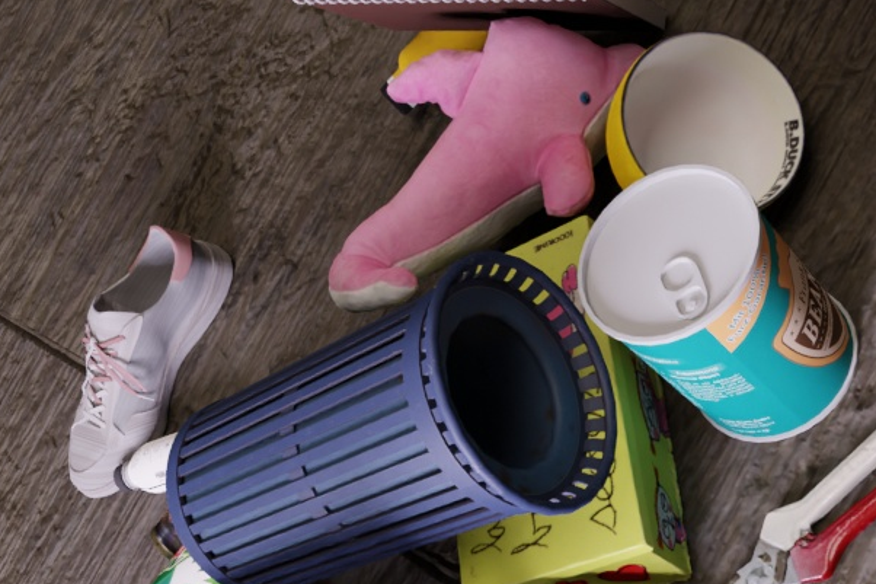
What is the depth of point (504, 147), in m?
0.812
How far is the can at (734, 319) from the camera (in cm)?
72.8
